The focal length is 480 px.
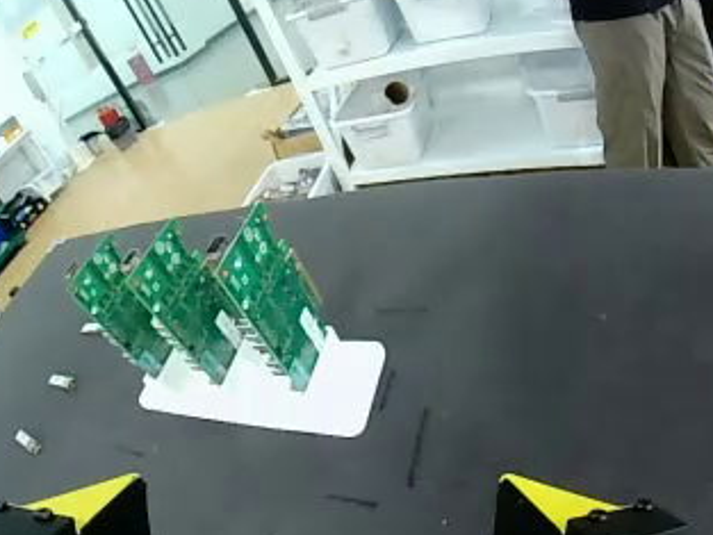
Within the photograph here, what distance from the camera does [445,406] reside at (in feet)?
1.009

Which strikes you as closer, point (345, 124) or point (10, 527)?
point (10, 527)

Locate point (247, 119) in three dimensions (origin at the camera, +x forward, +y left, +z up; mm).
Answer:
(3089, 725, 1011)

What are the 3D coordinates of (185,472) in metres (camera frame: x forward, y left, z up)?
(0.333, 0.133, -0.158)

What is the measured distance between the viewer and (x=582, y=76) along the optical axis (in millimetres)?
1343

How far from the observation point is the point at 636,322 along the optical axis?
0.299m

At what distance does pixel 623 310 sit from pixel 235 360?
1.010 ft

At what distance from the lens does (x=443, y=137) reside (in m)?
1.677

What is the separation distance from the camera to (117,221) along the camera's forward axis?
8.683 ft

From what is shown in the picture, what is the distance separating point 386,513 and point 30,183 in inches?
175.73

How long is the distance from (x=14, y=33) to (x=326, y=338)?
4.925m

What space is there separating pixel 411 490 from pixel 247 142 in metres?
2.715

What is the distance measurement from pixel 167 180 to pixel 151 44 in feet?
5.317

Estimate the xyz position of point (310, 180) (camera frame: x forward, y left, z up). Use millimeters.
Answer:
(1816, 172, 333)

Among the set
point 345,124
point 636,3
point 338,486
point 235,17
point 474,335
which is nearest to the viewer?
point 338,486

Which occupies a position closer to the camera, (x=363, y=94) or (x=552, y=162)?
(x=552, y=162)

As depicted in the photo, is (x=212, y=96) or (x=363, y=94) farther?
(x=212, y=96)

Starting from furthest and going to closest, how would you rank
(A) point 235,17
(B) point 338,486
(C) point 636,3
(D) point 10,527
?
(A) point 235,17
(C) point 636,3
(B) point 338,486
(D) point 10,527

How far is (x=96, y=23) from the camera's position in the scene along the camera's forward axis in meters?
3.325

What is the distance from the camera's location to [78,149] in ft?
12.953

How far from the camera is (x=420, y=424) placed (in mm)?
304

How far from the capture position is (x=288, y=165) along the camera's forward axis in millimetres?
1905

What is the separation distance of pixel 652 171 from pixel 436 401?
1.047 ft
